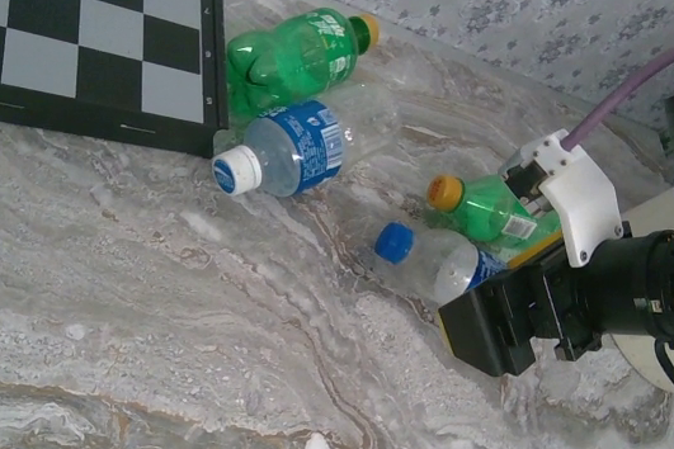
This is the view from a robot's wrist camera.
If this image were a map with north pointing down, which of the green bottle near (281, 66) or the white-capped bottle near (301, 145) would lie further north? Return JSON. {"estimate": "the white-capped bottle"}
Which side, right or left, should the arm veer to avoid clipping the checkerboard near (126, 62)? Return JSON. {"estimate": "right"}
